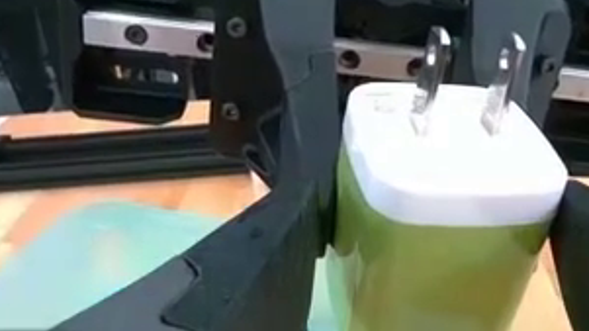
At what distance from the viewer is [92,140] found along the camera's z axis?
668 millimetres

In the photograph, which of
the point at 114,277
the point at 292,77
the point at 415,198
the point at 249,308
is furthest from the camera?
the point at 114,277

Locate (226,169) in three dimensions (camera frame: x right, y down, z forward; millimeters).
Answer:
(-62, 2, 603)

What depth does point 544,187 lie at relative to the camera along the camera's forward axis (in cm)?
9.4

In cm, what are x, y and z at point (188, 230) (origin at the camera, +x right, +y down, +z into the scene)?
(-6.7, 4.1, 42.9)

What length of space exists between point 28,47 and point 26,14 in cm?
5.8

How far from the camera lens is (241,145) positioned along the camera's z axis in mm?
185

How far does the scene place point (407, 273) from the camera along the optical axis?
10.1 centimetres

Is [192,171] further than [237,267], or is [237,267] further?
[192,171]

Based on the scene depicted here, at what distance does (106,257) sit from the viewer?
18.12 inches

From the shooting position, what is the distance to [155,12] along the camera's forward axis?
18.4 cm

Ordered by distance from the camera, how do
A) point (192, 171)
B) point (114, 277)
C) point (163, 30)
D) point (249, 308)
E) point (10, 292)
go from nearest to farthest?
point (249, 308) < point (163, 30) < point (10, 292) < point (114, 277) < point (192, 171)

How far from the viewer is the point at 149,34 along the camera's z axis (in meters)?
0.182

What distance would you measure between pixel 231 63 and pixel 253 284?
11.0cm

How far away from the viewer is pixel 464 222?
0.095 m

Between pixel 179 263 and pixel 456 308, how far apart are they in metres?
0.052

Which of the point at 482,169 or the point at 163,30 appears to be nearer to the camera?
the point at 482,169

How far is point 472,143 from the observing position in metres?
0.101

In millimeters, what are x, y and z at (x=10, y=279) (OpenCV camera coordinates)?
(-167, 66, 403)

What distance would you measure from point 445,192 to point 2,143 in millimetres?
663

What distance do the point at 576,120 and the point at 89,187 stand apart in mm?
503

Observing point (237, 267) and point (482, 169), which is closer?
point (237, 267)

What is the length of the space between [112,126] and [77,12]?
541 millimetres
